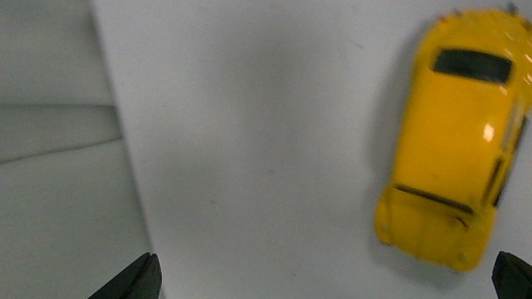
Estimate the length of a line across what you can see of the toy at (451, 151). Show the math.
Physical size ≈ 9.9 cm
Edge pixels: (418, 258), (497, 9)
Size in pixels = √((497 - 418)² + (258 - 9)²) = 261 px
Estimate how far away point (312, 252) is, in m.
0.23
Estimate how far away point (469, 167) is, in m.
0.14
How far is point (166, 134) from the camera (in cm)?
25.9
